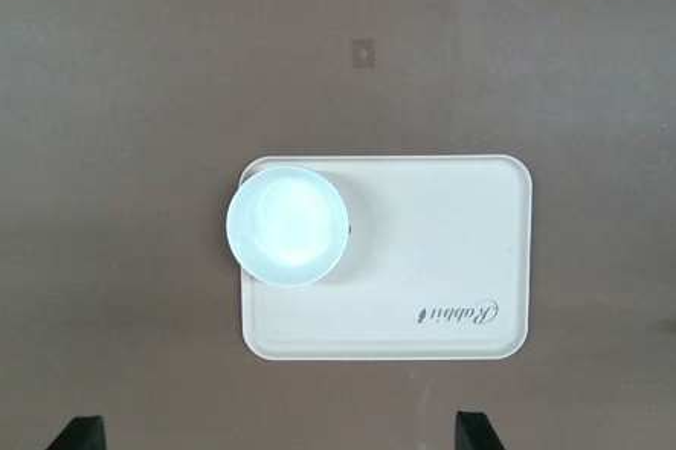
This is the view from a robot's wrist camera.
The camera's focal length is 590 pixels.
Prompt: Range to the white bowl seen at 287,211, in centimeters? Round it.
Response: 61

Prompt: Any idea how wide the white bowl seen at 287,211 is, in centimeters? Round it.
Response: 12

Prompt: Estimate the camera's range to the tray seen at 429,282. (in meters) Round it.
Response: 0.64

